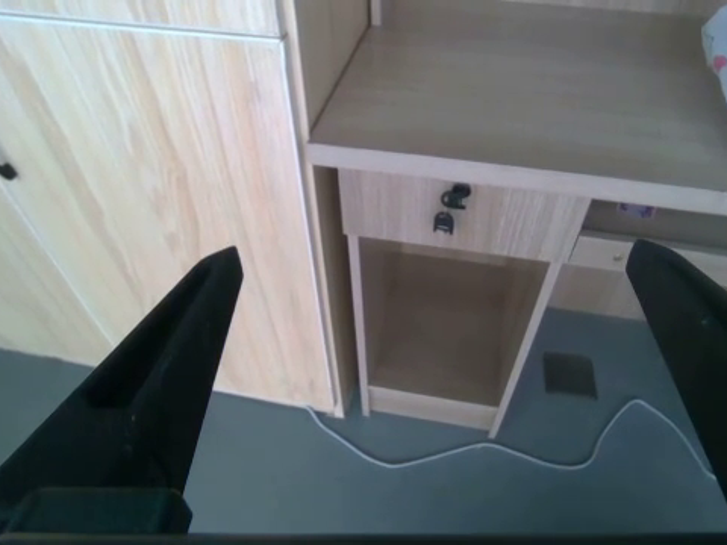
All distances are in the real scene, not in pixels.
Operator: Now find how far the spot at pixel (277, 233) is from the spot at pixel (323, 224). No need to be exact. Tell me briefly.
Robot: Best guess: 2 inches.
Operator: Please estimate how far the spot at pixel (635, 362) lies from the spot at pixel (391, 353). No need to be exact. Tell me briefly.
Robot: Straight line: 21 inches.
Operator: Where along the depth axis is the spot at pixel (277, 233), counting from the camera? No need to be exact. Answer in a sentence.
Robot: I'd say 23 inches.
Operator: What depth does the camera see the spot at pixel (449, 258) at? No need to be exact. Answer in a sentence.
Robot: It's roughly 41 inches from the lens.
Operator: please estimate depth for the spot at pixel (635, 362)
No need to be exact. Tell me briefly.
Robot: About 40 inches.
Operator: How far does the camera sit from the spot at pixel (232, 87)? No need to be exact. Tell me briefly.
Robot: Around 18 inches.
Operator: Which is closer to the camera if you compare the spot at pixel (323, 224) and the spot at pixel (391, 353)? Tell me briefly.
Robot: The spot at pixel (323, 224).
